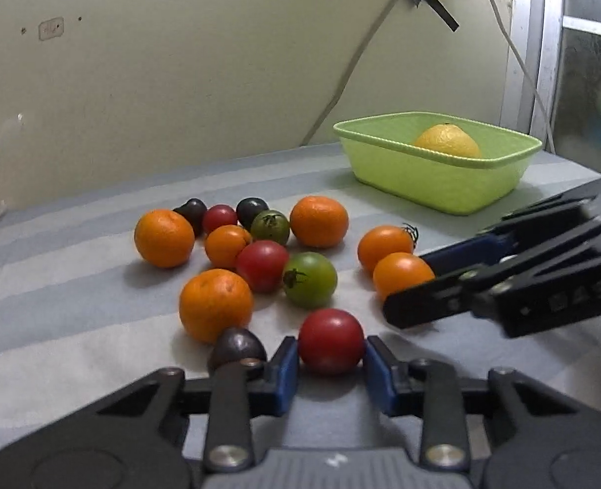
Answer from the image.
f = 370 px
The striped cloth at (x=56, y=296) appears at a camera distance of 0.22 meters.
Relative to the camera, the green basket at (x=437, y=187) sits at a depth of 0.29 meters.
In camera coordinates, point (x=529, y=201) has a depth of 0.32 meters.
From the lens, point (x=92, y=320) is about 0.20 meters away.
